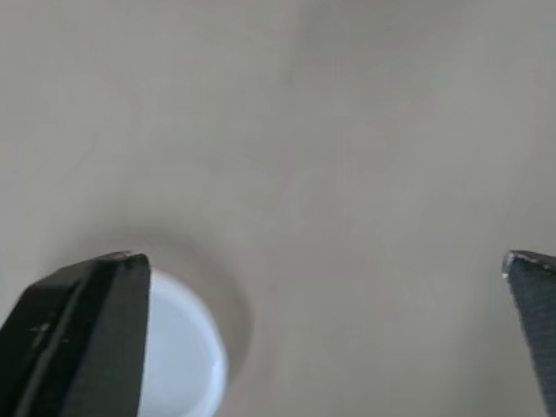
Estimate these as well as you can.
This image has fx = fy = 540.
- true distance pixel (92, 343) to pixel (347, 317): 8.5 cm
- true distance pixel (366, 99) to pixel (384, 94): 0.4 cm
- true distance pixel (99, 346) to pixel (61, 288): 1.1 cm
